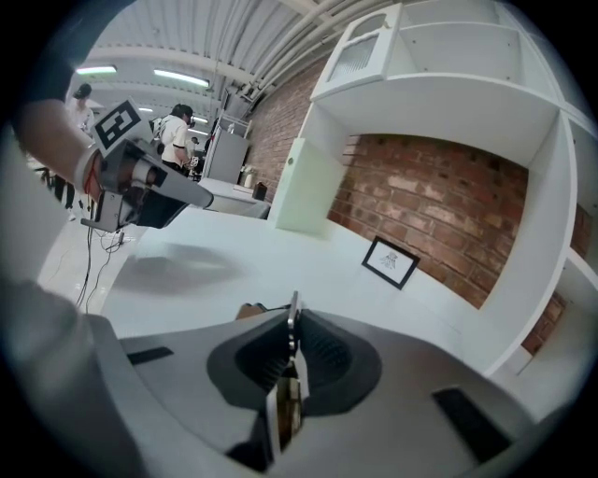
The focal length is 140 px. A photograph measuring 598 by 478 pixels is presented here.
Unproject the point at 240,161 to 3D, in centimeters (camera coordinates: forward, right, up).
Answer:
(205.5, -100.0, 127.3)

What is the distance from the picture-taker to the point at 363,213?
0.573 m

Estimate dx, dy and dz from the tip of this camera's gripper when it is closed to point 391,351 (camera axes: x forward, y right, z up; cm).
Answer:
(-6.0, 4.7, 0.2)

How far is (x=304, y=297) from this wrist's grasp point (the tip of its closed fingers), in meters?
0.121

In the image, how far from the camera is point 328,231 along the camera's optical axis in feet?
2.011

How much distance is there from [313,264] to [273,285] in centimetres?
14.1

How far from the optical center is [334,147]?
54.9 centimetres

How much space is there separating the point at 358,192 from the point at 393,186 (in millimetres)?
161

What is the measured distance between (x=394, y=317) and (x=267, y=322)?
27.8 centimetres

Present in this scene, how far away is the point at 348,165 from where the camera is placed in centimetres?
64.1

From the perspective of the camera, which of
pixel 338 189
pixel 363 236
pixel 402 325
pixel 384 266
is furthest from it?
pixel 338 189

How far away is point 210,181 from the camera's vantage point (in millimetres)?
1422

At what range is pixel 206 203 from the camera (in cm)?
16.9

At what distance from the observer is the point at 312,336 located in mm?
88

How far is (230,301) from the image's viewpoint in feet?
0.526

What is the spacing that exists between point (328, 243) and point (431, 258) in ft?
1.237

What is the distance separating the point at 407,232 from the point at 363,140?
0.489 metres

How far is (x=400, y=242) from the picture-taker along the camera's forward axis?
451 mm

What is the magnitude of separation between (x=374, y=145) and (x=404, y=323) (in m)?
0.691

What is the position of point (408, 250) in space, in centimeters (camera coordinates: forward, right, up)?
(42.4, 38.0, -4.3)

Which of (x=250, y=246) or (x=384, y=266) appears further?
(x=384, y=266)

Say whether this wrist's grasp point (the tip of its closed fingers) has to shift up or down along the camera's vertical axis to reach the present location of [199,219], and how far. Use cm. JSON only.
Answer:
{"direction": "up", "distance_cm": 10.5}

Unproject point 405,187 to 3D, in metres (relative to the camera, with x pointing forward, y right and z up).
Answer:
(0.441, 0.391, 0.194)

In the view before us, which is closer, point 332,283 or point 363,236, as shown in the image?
point 332,283

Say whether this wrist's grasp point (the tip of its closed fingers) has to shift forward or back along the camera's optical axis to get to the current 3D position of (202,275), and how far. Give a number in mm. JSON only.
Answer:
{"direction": "forward", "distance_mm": 71}

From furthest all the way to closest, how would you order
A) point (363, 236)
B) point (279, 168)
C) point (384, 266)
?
point (279, 168)
point (363, 236)
point (384, 266)
